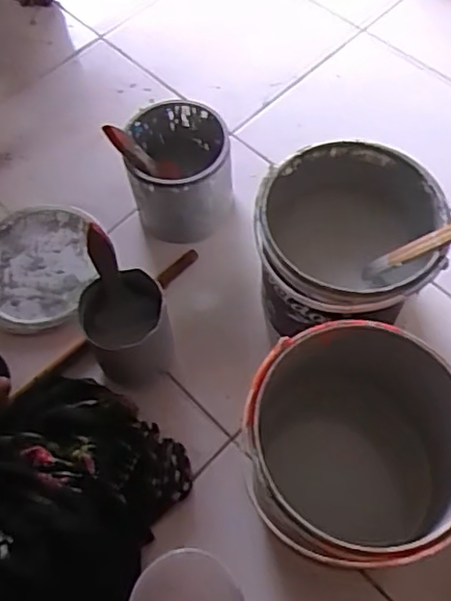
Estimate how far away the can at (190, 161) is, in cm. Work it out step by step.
Opposite edges: (179, 99), (180, 244)
Real span ≈ 18.0 cm
Apparent span = sqrt((180 - 179)^2 + (244 - 99)^2) = 145 px
Focal length ≈ 610 px
Depth = focal length * real span / apparent span = 610 * 18.0 / 145 = 75.7 cm
